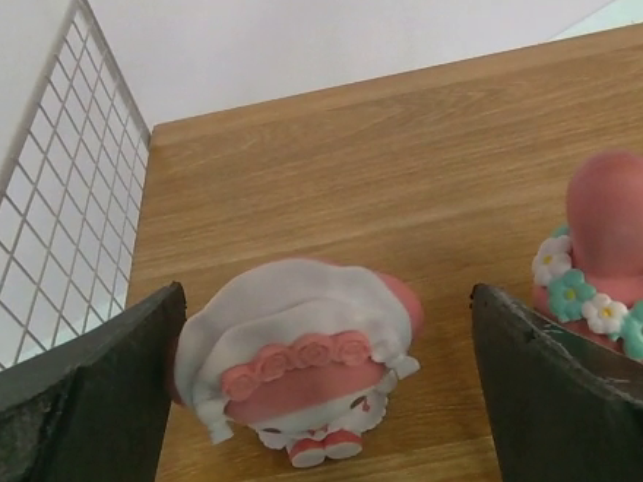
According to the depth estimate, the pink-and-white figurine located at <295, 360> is 11 cm from the camera.
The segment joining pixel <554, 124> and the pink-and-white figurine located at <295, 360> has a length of 16 cm.
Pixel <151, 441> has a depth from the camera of 12 cm.
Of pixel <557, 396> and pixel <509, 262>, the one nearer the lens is pixel <557, 396>.
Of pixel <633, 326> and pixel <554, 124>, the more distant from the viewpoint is pixel <554, 124>.
